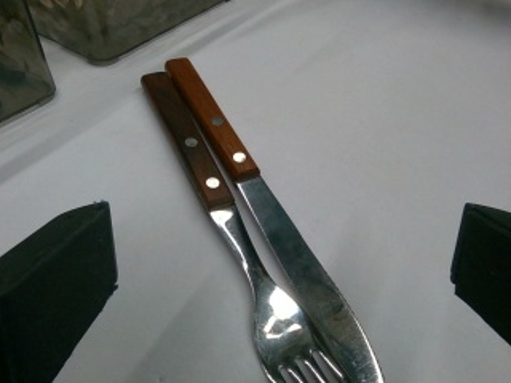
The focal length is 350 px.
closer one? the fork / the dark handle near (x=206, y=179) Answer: The fork
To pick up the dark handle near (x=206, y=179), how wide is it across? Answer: 0.5 in
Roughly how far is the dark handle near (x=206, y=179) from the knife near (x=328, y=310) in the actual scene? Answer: 2.8 in
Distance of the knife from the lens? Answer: 4.9 in
